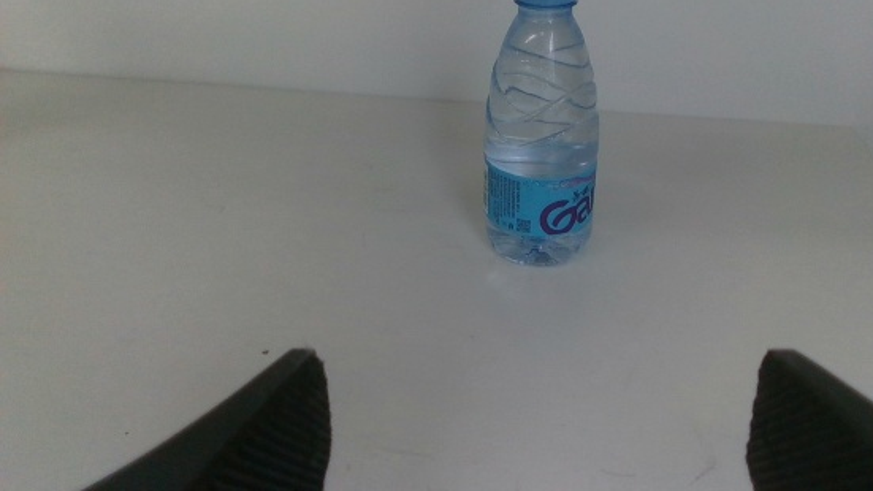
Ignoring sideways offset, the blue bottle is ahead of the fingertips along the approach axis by 27.0 cm.
